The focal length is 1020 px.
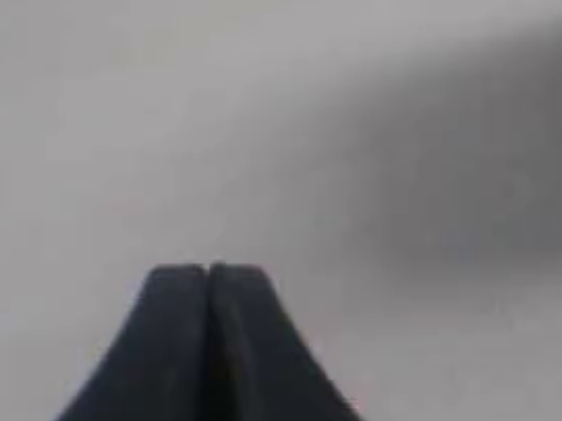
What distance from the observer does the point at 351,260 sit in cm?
39.1

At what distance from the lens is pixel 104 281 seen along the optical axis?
1.375 feet

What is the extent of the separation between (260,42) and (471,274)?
0.203 m

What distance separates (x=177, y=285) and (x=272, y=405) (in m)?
0.026

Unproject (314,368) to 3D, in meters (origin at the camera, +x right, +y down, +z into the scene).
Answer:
(0.003, 0.014, 0.096)

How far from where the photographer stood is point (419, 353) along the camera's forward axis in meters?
0.351

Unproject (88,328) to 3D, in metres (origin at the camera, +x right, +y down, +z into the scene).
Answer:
(-0.075, 0.045, 0.401)

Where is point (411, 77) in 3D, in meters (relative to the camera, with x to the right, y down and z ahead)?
(0.059, -0.060, 0.466)

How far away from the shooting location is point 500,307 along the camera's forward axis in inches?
14.04

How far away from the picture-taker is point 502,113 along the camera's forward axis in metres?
0.430

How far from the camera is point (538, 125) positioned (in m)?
0.420

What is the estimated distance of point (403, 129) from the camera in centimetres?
43.9

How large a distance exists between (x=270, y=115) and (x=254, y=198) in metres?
0.057

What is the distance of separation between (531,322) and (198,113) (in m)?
0.204

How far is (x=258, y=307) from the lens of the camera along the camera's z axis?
0.347 feet

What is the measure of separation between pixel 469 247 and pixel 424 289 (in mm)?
24

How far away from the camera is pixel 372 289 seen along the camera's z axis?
1.239 ft

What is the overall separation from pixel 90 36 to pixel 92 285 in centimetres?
21.3
